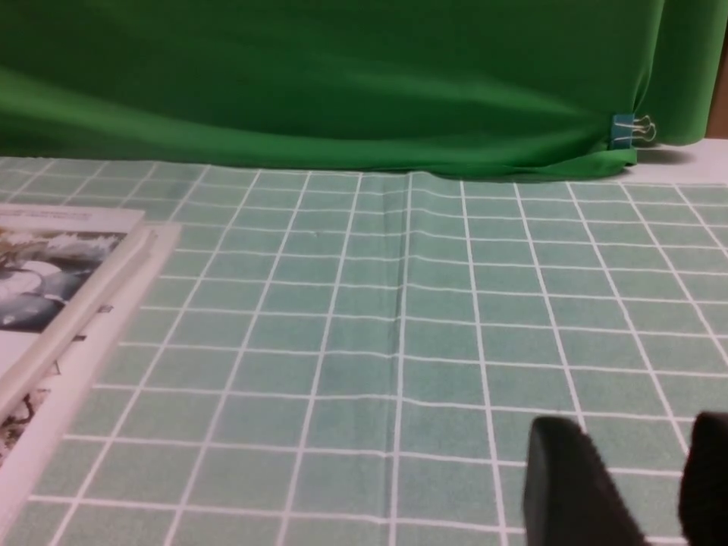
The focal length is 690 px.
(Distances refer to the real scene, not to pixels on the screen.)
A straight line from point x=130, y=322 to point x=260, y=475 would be 14 cm long.
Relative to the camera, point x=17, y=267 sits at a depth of 39 cm.
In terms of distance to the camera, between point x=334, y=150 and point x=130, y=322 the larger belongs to point x=334, y=150.
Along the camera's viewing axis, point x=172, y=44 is 57 cm out.
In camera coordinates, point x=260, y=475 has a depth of 30 cm.
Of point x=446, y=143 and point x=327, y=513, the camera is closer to point x=327, y=513.
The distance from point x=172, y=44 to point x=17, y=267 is 26 cm.
